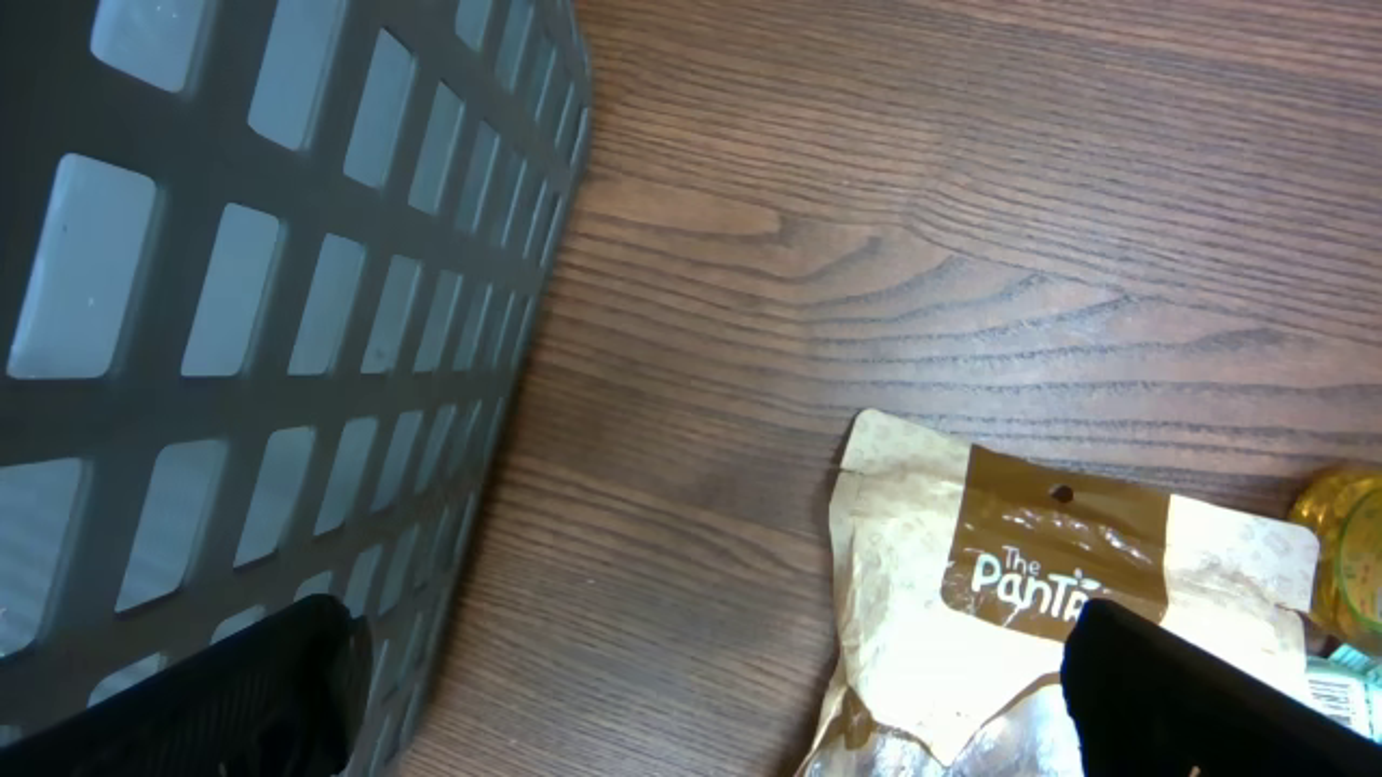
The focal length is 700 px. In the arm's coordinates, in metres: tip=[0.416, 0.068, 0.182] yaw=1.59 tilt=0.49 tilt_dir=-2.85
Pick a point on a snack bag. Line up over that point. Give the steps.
Snack bag: at (981, 540)
Going straight down, the gripper lands at: (756, 484)
Gap right in the picture ≈ 0.079 m
Gap up in the picture ≈ -0.014 m
Picture right, in the arm's axes = (cos(yaw), sin(yaw)) = (cos(1.59), sin(1.59)) = (-0.019, 1.000)
Picture up, in the arm's axes = (-sin(yaw), cos(yaw)) = (-1.000, -0.019)
Move = gap right × picture right + gap up × picture up = 0.079 × (-0.019, 1.000) + (-0.014) × (-1.000, -0.019) = (0.012, 0.079) m
Goal = tip + move = (0.416, 0.068) + (0.012, 0.079) = (0.428, 0.147) m
Distance to move = √(0.012² + 0.079²) = 0.080 m
Lined up already (within 0.02 m)? 0.080 ≥ 0.02, so no
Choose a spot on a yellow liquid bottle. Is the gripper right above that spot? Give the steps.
Yellow liquid bottle: at (1335, 508)
Going straight down, the gripper lands at: (756, 484)
Gap right in the picture ≈ 0.193 m
Gap up in the picture ≈ 0.000 m
Picture right, in the arm's axes = (cos(yaw), sin(yaw)) = (cos(1.59), sin(1.59)) = (-0.019, 1.000)
Picture up, in the arm's axes = (-sin(yaw), cos(yaw)) = (-1.000, -0.019)
Move = gap right × picture right + gap up × picture up = 0.193 × (-0.019, 1.000) + 0.000 × (-1.000, -0.019) = (-0.004, 0.193) m
Goal = tip + move = (0.416, 0.068) + (-0.004, 0.193) = (0.412, 0.261) m
Distance to move = √((-0.004)² + 0.193²) = 0.193 m
Lined up (within 0.02 m)? 0.193 ≥ 0.02, so no
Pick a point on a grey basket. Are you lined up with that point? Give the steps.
Grey basket: at (290, 169)
Going straight down, the gripper lands at: (756, 484)
Gap right in the picture ≈ -0.067 m
Gap up in the picture ≈ 0.069 m
Picture right, in the arm's axes = (cos(yaw), sin(yaw)) = (cos(1.59), sin(1.59)) = (-0.019, 1.000)
Picture up, in the arm's axes = (-sin(yaw), cos(yaw)) = (-1.000, -0.019)
Move = gap right × picture right + gap up × picture up = -0.067 × (-0.019, 1.000) + 0.069 × (-1.000, -0.019) = (-0.068, -0.068) m
Goal = tip + move = (0.416, 0.068) + (-0.068, -0.068) = (0.348, 0.000) m
Distance to move = √((-0.068)² + (-0.068)²) = 0.096 m
Lined up (within 0.02 m)? 0.096 ≥ 0.02, so no
